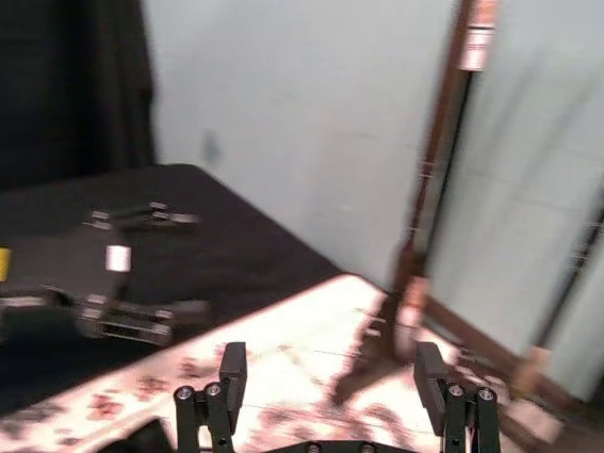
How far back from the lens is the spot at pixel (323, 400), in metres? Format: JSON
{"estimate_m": 0.354}
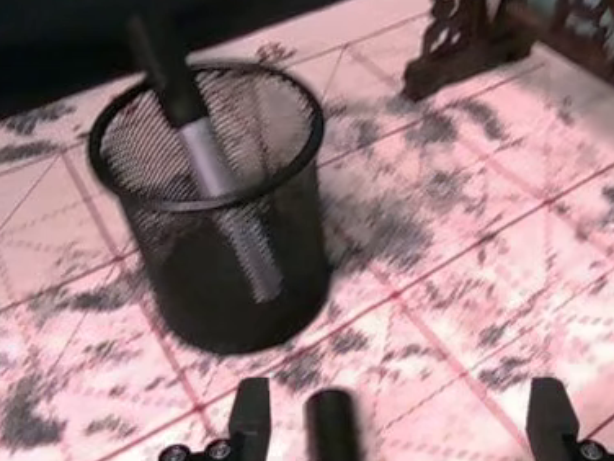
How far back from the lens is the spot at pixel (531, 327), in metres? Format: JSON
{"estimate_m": 0.283}
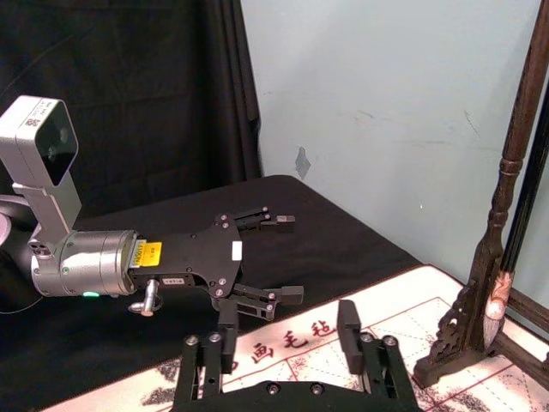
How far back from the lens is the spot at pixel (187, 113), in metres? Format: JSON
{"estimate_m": 0.877}
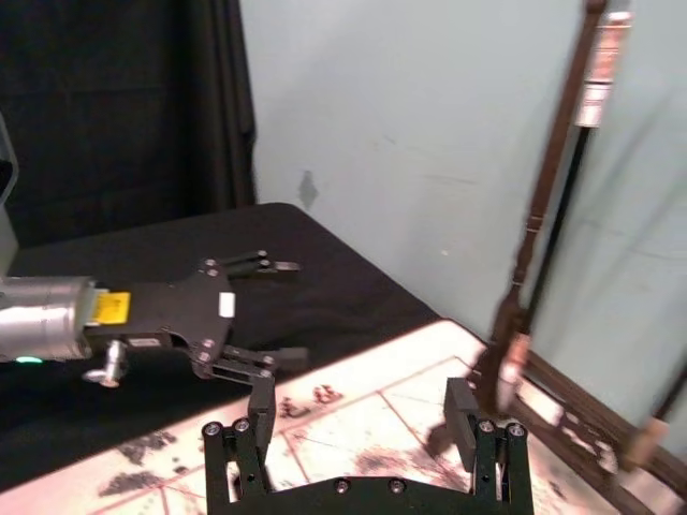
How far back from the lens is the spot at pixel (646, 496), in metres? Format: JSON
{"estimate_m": 0.244}
